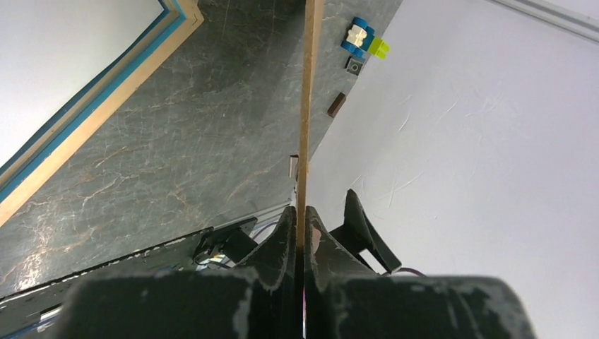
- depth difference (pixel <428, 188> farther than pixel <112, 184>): 48.0 centimeters
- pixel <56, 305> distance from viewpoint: 35.7 centimeters
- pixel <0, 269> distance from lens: 27.3 centimeters
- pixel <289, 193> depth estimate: 89.2 centimeters
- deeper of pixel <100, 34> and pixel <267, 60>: Pixel <267, 60>
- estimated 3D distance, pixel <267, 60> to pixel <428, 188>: 57.2 centimeters
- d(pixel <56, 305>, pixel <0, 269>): 11.1 centimeters
